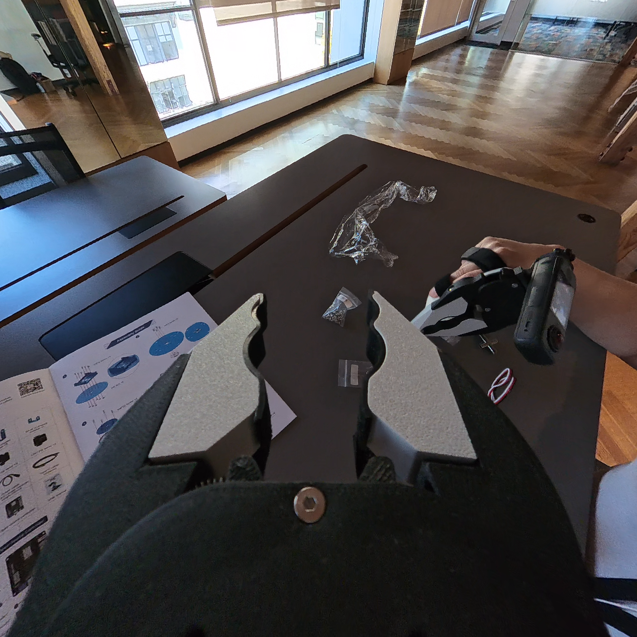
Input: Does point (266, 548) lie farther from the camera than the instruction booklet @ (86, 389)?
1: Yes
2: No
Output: 2: No
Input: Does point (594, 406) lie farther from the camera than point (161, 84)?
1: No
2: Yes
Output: 1: No
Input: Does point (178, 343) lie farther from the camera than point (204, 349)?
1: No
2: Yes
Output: 2: Yes
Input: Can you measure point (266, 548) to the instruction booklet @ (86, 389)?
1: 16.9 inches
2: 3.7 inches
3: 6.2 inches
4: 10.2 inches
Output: 1: 16.9 inches
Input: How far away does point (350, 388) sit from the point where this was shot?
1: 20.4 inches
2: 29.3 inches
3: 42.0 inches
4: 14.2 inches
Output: 4: 14.2 inches
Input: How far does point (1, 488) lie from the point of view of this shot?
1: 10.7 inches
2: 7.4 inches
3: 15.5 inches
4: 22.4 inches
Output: 1: 10.7 inches
